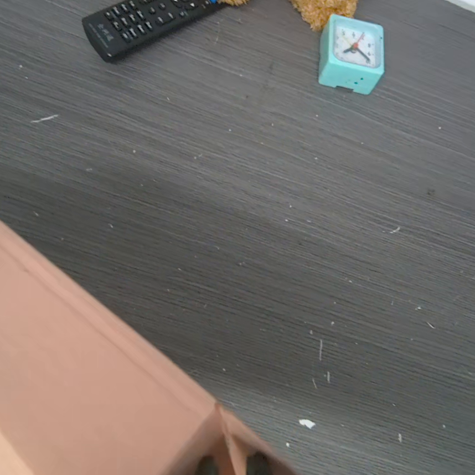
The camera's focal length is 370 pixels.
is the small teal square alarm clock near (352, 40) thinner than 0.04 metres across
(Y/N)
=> N.
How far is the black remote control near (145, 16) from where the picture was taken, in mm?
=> 356 millimetres.
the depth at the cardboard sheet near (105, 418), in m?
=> 0.092 metres.
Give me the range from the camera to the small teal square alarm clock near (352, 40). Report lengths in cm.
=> 37.9 centimetres.
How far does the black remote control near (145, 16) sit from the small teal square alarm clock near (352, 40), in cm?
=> 20.7 centimetres.
